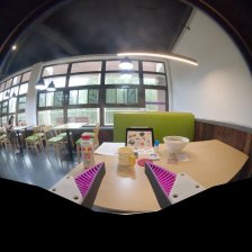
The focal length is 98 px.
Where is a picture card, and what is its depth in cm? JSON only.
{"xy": [140, 138], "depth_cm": 80.6}
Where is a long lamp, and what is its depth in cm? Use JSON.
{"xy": [158, 55], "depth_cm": 93.4}
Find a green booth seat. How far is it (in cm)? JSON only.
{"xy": [154, 123], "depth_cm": 132.5}
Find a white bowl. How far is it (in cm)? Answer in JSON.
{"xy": [175, 144], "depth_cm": 53.6}
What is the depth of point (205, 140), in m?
0.970
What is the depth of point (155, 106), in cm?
311.9
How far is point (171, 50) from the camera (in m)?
2.032
